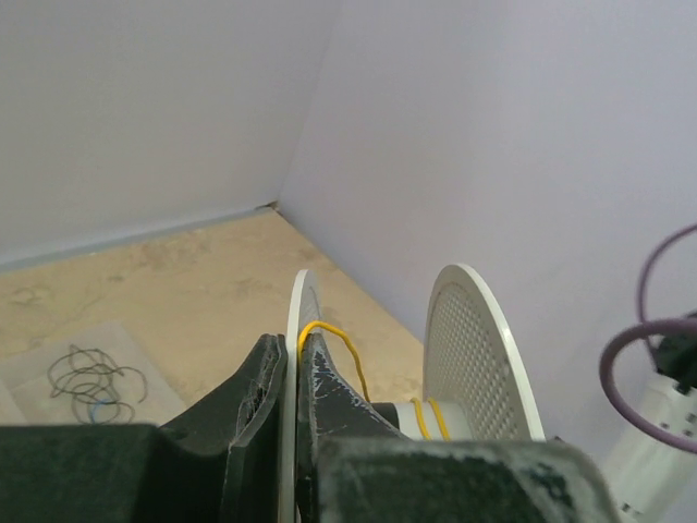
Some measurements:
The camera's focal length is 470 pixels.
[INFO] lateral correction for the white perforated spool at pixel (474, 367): Right.
